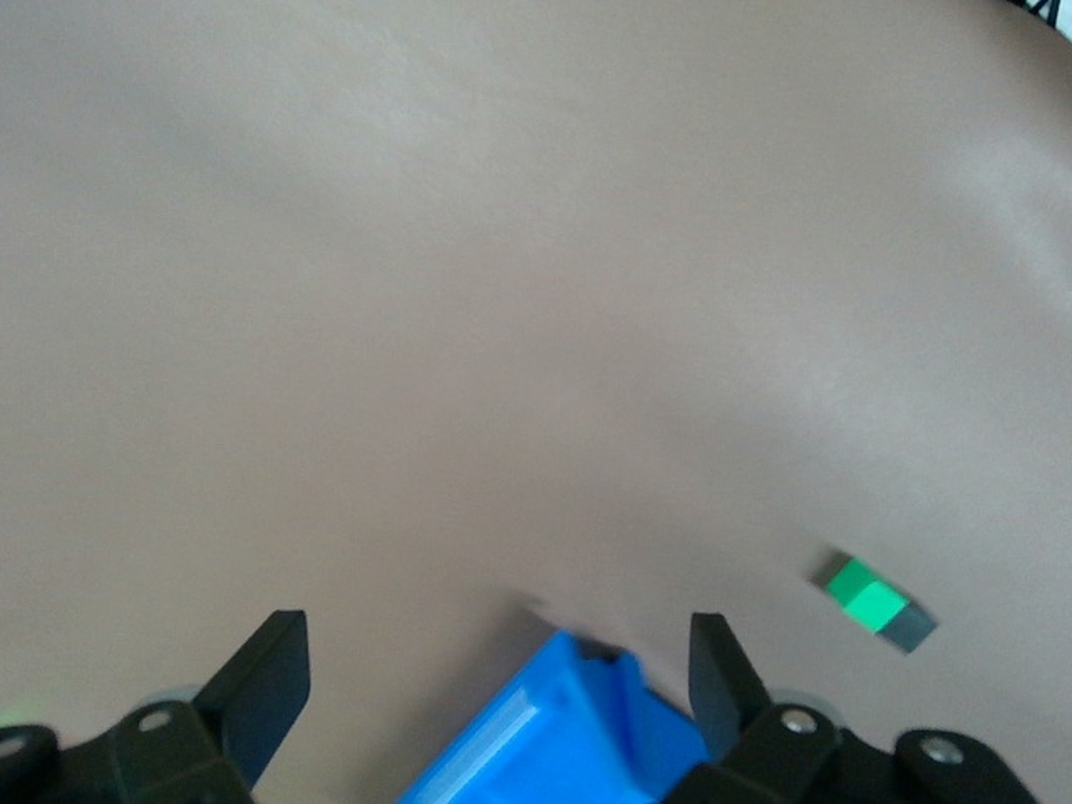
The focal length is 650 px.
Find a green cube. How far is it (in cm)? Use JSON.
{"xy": [865, 595], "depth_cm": 47.2}
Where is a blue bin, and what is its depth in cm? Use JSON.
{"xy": [597, 712], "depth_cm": 43.2}
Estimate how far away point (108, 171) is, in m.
0.456
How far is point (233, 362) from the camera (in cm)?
49.1
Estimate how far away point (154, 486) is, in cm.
52.4
